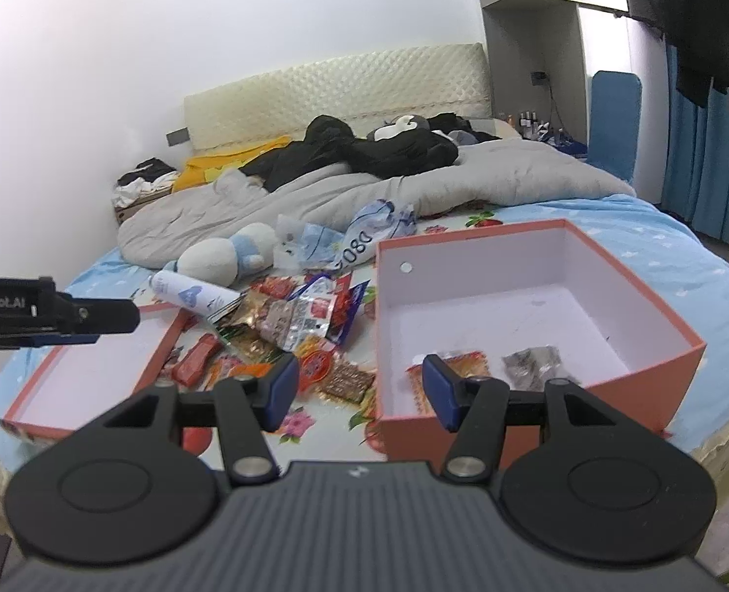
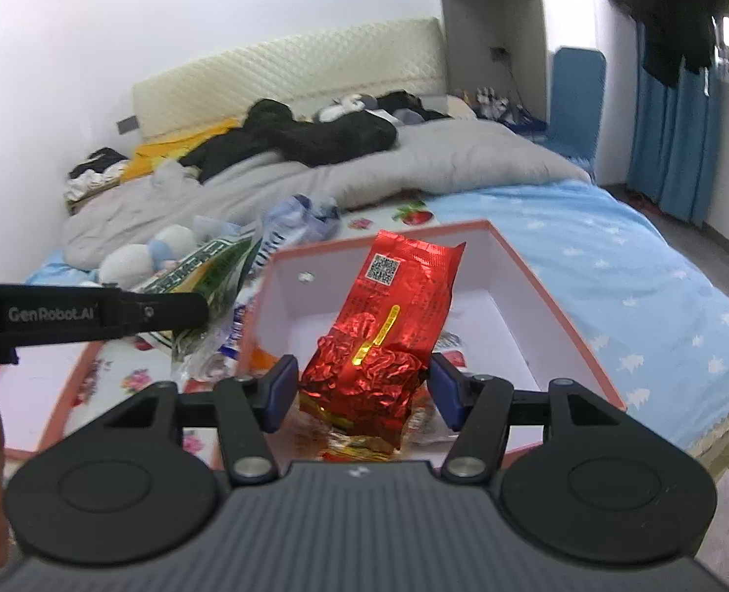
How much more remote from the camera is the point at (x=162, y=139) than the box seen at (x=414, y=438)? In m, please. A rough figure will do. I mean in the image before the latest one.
Estimated 1.7 m.
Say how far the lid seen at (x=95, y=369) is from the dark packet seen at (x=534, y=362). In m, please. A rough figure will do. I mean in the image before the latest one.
Close to 0.7 m.
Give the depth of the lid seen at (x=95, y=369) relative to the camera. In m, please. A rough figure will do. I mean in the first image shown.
0.5 m.
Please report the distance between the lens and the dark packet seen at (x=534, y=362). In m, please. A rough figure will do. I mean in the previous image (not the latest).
Roughly 0.4 m from the viewpoint.
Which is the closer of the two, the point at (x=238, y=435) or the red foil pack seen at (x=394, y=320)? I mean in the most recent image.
That's the point at (x=238, y=435).
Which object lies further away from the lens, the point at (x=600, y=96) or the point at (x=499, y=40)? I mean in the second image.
The point at (x=499, y=40), by depth.
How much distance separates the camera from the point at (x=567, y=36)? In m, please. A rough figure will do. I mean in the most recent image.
About 1.3 m.
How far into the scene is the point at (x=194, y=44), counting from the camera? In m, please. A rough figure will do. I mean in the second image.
Roughly 1.5 m from the viewpoint.
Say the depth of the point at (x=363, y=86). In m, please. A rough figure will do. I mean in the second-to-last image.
Close to 1.8 m.
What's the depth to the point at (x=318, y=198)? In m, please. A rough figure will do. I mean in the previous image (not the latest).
Close to 0.8 m.
